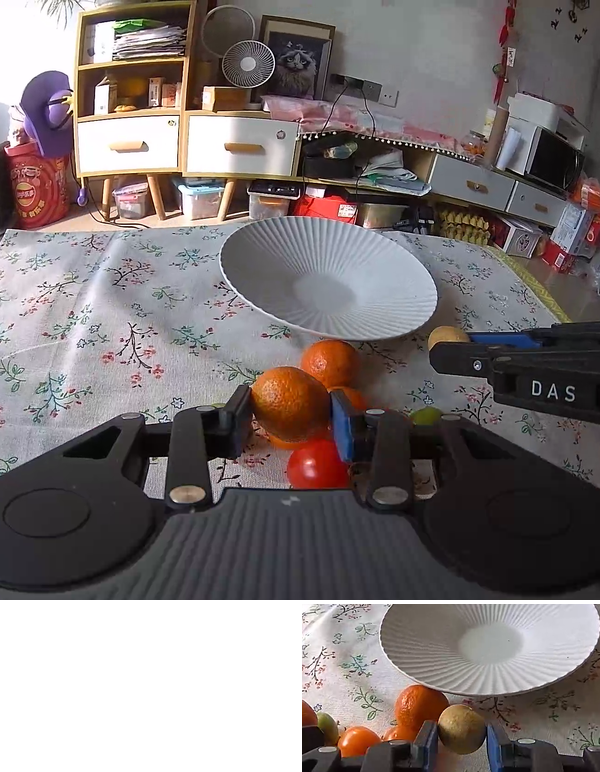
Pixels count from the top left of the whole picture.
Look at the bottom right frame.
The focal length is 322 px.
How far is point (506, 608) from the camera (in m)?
0.350
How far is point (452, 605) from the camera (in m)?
0.354
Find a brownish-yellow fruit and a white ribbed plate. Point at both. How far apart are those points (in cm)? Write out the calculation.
Brownish-yellow fruit: pixel (461, 729), depth ≈ 13.9 cm
White ribbed plate: pixel (489, 632), depth ≈ 33.6 cm
Offset across the image ≈ 6.3 cm
Depth offset = 33.6 - 13.9 = 19.7 cm
Total distance = sqrt(offset across the image^2 + depth offset^2) = sqrt(6.3^2 + 19.7^2) = 20.7 cm
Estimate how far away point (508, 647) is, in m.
0.313
